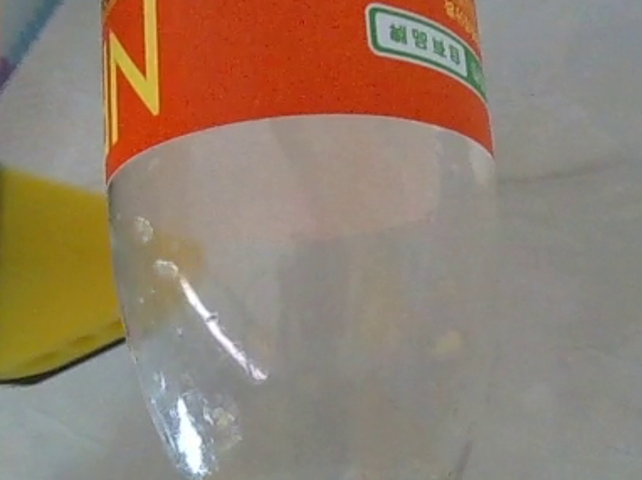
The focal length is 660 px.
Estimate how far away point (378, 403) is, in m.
0.077
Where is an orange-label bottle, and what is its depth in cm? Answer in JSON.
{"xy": [256, 4], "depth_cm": 7.8}
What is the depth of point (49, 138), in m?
0.447
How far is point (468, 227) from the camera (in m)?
0.084
